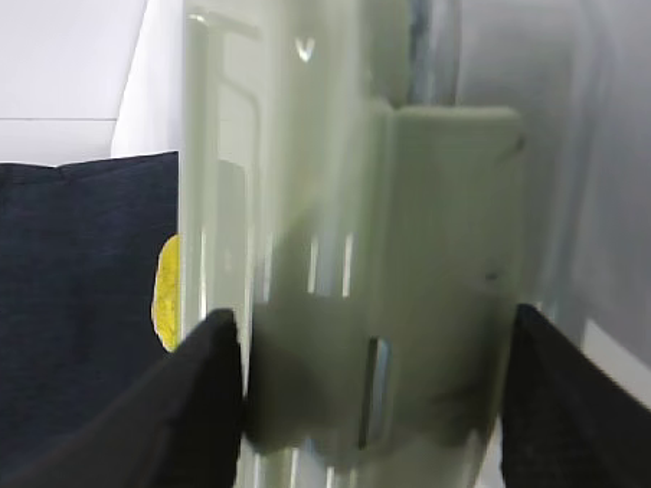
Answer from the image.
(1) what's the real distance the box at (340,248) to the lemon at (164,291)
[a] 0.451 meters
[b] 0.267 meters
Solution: [b] 0.267 meters
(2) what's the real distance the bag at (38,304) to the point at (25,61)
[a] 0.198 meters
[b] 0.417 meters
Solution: [b] 0.417 meters
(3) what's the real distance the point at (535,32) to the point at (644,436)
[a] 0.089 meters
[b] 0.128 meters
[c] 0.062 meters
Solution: [a] 0.089 meters
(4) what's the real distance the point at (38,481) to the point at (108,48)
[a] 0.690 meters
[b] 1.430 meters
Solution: [a] 0.690 meters
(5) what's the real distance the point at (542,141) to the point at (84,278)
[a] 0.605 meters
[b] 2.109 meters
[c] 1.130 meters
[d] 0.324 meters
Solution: [d] 0.324 meters
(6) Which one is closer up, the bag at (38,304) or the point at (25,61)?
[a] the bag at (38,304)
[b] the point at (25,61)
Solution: [a] the bag at (38,304)
